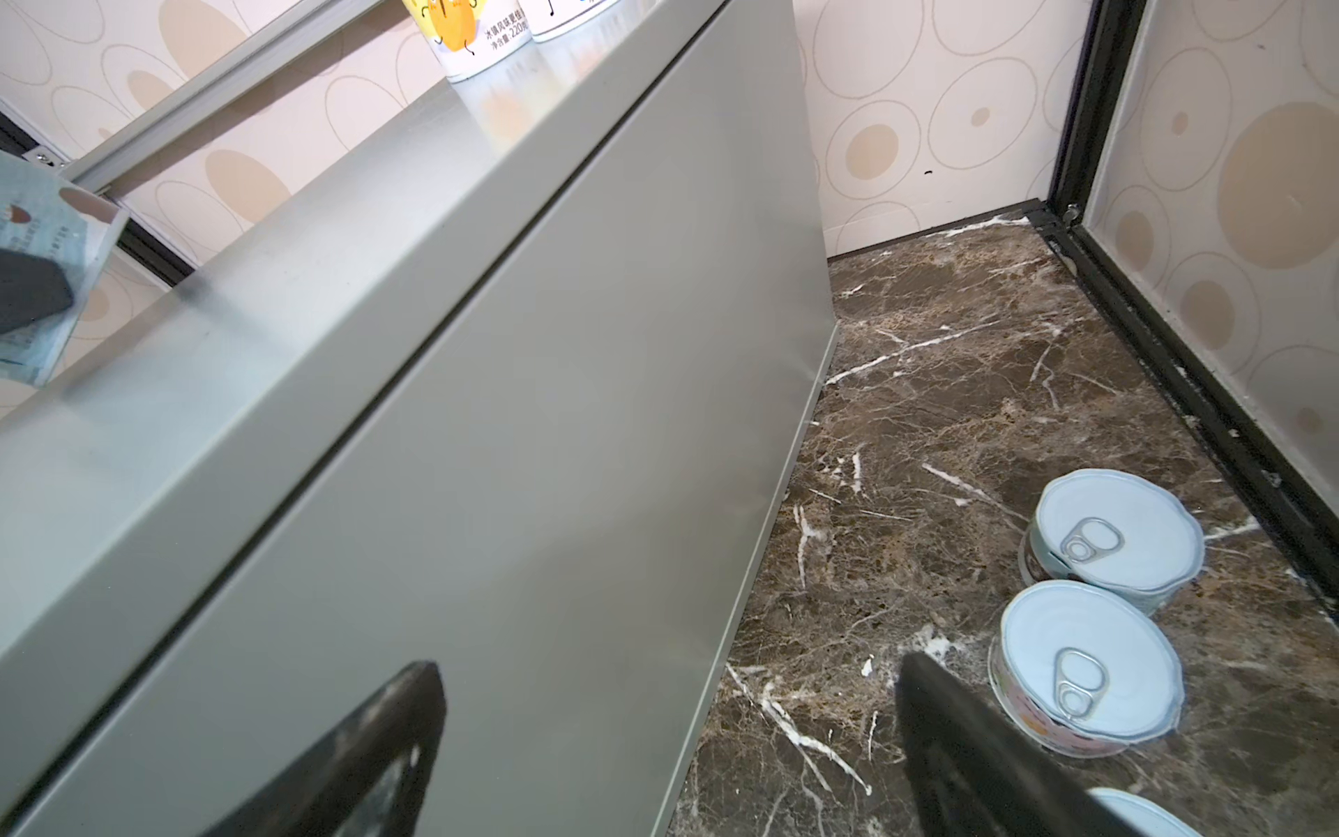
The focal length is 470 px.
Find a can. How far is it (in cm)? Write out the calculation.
Location: (1113, 533)
Opposite edges: (1103, 587), (1131, 474)
Size in the image = √((1131 − 1103)² + (587 − 474)²) = 116 px
Actual size ≈ 7.2 cm
Distance = focal length × actual size / size in the image = 470 × 7.2 / 116 = 29.2 cm
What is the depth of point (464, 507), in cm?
15.7
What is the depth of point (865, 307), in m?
0.539
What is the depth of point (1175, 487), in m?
0.331
